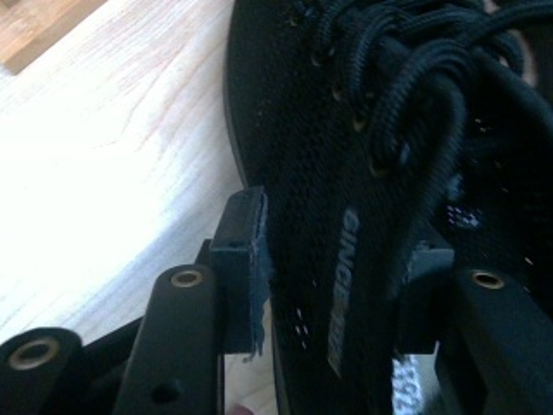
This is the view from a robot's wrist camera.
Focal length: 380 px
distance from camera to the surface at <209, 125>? 18.1 centimetres
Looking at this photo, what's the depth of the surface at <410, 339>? 8.0 centimetres
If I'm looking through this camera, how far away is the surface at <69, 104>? 18.4 centimetres
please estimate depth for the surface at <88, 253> 17.1 centimetres
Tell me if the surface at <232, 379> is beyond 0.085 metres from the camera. yes
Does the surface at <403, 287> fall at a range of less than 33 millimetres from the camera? no
